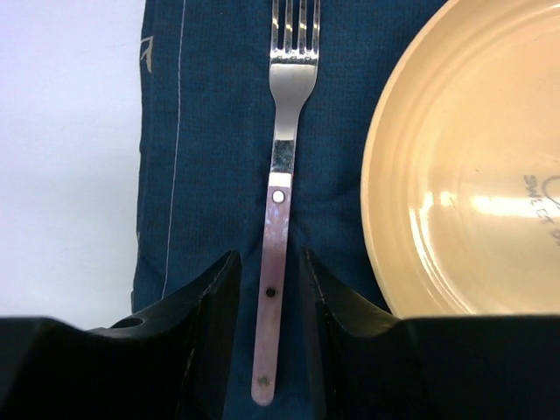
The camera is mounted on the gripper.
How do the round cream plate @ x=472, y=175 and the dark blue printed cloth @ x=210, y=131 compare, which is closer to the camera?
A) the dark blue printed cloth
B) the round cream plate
B
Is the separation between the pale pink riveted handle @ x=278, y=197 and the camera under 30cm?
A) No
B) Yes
B
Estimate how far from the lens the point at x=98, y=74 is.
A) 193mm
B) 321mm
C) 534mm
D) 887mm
A
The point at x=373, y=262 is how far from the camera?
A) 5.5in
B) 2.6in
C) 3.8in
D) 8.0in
A
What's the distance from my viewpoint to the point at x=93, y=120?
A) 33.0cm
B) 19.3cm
B
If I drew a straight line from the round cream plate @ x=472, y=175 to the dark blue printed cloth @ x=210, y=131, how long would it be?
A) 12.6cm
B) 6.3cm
A
